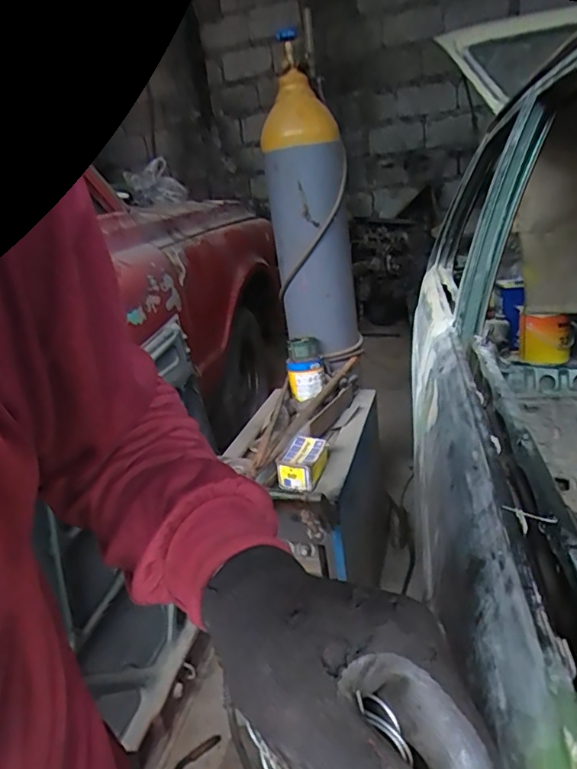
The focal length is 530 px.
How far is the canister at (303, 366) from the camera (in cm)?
154.4
